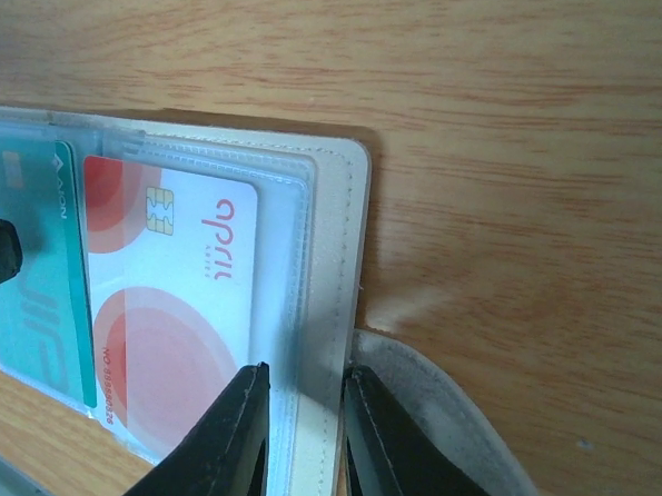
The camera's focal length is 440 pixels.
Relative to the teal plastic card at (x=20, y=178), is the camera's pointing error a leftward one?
no
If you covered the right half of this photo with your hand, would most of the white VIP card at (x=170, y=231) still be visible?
yes
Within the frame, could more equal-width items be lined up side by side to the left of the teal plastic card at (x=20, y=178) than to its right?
no
